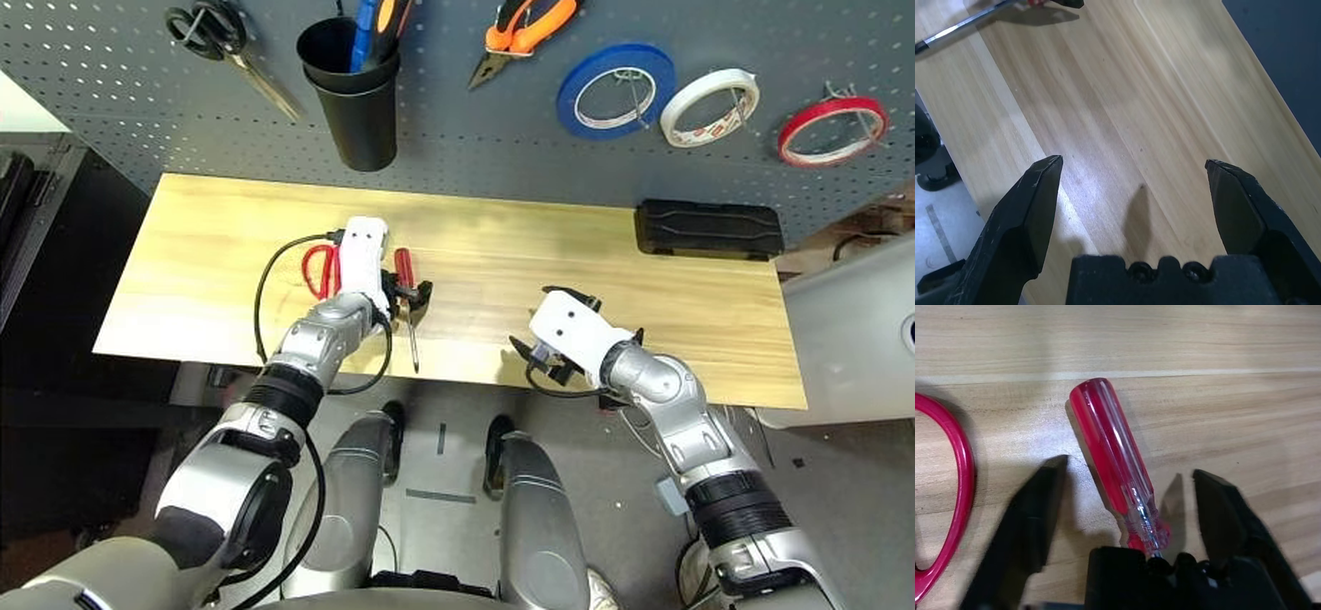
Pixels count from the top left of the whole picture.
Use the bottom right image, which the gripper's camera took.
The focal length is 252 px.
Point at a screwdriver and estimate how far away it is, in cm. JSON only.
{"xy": [1112, 458], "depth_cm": 10.7}
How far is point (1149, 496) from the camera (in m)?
0.107
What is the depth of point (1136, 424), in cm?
13.4
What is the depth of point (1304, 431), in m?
0.156
